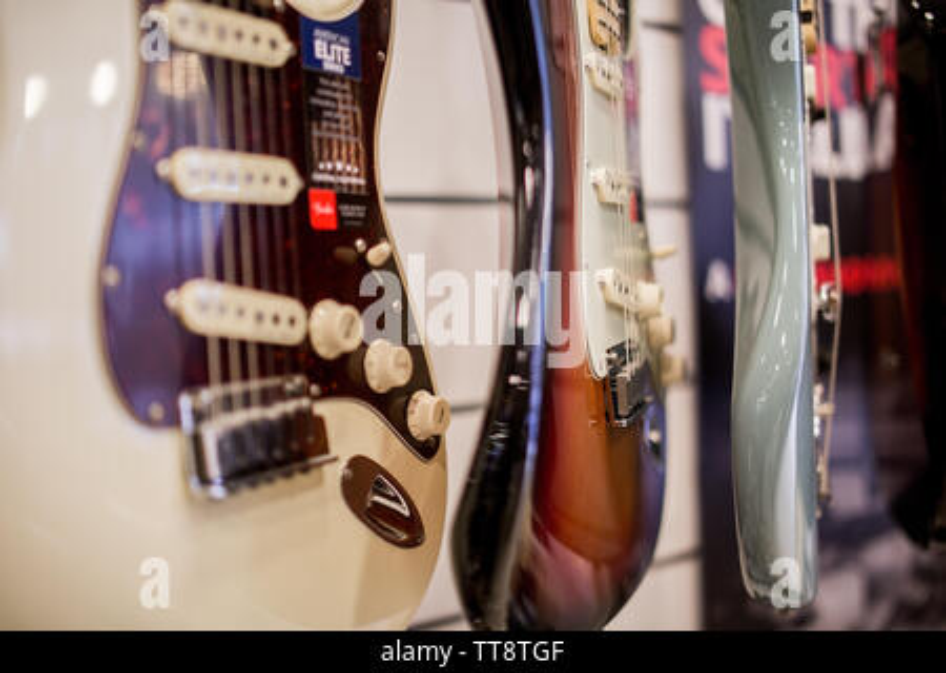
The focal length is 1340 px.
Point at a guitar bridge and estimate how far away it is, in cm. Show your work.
Location: (251, 434)
Edges: (188, 446), (324, 421)
Size in pixels = √((324 - 188)² + (446 - 421)²) = 138 px
Real size ≈ 5.8 cm
Distance = focal length · real size / size in pixels = 1340 · 5.8 / 138 = 56.3 cm
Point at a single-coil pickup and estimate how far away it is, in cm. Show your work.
Location: (232, 177)
Edges: (158, 169), (301, 186)
Size in pixels = √((301 - 158)² + (186 - 169)²) = 144 px
Real size ≈ 5.9 cm
Distance = focal length · real size / size in pixels = 1340 · 5.9 / 144 = 54.9 cm
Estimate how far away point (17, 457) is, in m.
0.531
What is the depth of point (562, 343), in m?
0.661
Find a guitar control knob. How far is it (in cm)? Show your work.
Location: (335, 329)
Edges: (328, 299), (339, 356)
Size in pixels = √((339 - 328)² + (356 - 299)²) = 58 px
Real size ≈ 2.5 cm
Distance = focal length · real size / size in pixels = 1340 · 2.5 / 58 = 57.8 cm
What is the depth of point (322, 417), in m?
0.588
